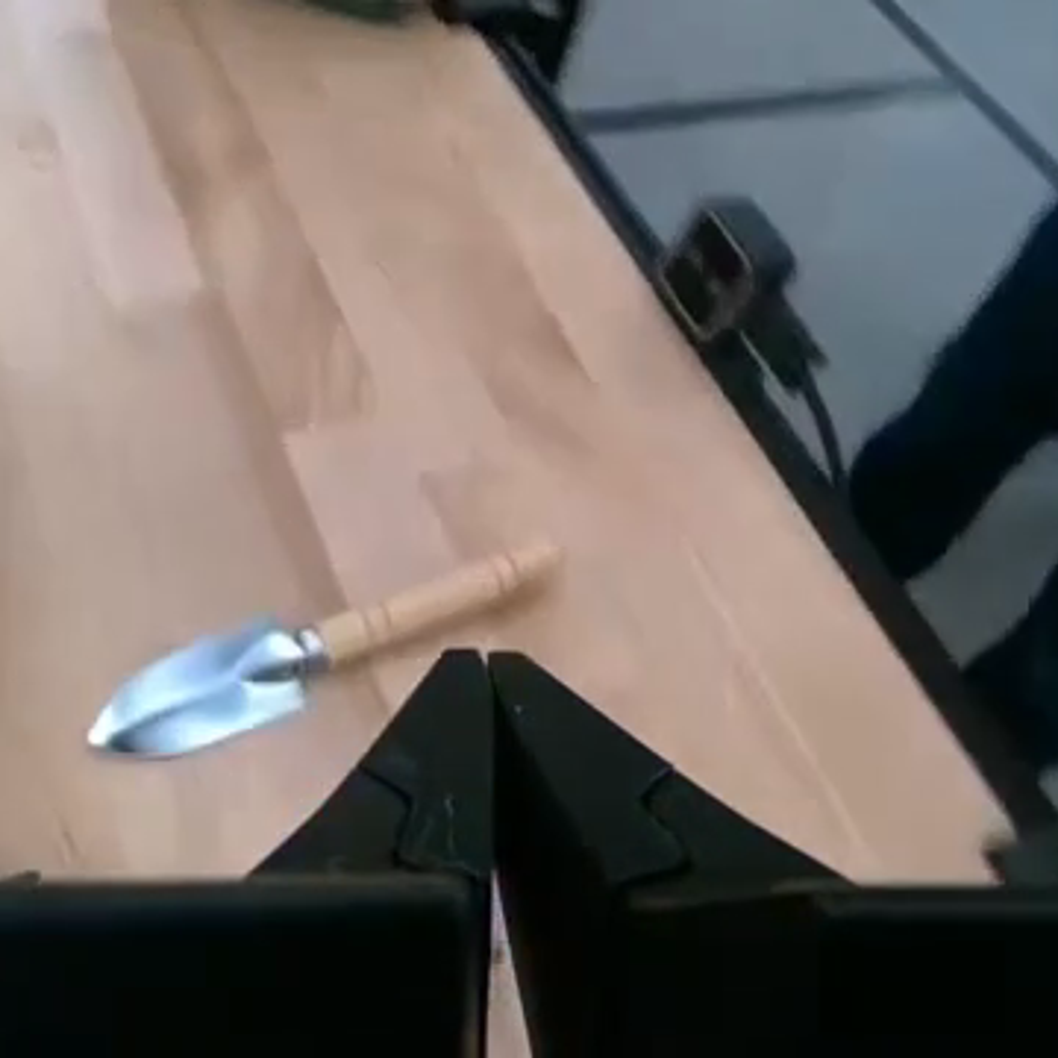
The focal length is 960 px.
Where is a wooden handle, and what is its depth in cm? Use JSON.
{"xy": [365, 630], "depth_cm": 32.4}
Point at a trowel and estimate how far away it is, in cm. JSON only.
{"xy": [213, 692], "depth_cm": 31.0}
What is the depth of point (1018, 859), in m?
0.325
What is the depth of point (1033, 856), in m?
0.325
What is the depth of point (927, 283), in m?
1.825
